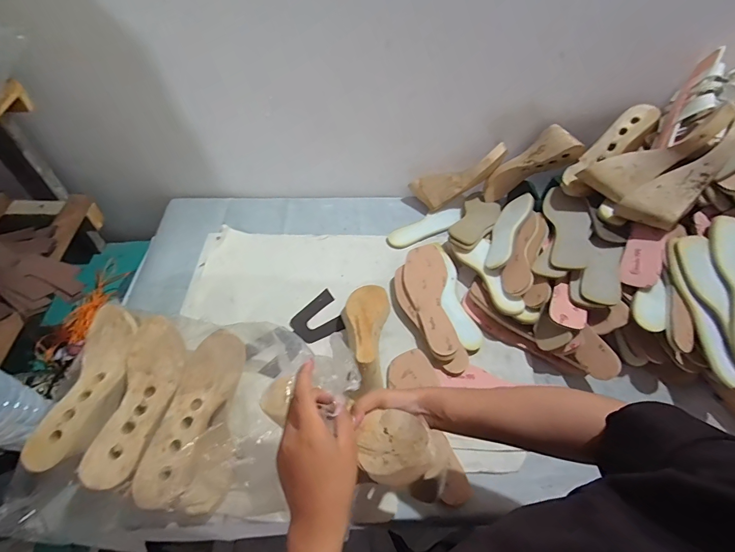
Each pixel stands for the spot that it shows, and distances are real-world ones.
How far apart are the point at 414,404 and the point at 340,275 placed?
392 mm

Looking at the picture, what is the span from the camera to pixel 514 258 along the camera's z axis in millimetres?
727

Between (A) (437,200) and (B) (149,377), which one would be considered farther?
(A) (437,200)

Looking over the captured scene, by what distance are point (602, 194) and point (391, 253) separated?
0.414m

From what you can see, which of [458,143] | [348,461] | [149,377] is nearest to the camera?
[348,461]

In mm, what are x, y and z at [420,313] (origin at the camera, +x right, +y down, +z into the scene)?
(99, 70, 707)

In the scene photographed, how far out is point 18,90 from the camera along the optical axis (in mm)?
630

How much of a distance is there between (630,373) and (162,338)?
2.571 feet

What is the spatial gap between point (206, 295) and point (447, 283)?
0.469m

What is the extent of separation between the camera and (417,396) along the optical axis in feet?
1.518

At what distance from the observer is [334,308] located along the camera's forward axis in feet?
2.456

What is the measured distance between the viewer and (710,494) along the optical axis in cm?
22.0

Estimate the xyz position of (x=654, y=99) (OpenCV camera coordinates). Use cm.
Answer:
(54.9, -33.8, 72.7)

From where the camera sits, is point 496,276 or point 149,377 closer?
point 149,377

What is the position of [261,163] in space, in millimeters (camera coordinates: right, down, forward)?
(-246, -262, 882)

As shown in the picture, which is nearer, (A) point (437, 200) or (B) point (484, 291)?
(B) point (484, 291)

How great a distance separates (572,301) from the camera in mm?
641

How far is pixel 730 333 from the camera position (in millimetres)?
591

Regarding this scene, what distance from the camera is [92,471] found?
45.4 centimetres

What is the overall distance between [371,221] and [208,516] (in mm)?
634

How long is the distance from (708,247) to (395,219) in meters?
0.573

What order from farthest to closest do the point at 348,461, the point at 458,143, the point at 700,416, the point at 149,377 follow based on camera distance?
the point at 458,143
the point at 700,416
the point at 149,377
the point at 348,461

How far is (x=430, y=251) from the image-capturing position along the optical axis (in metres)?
0.766
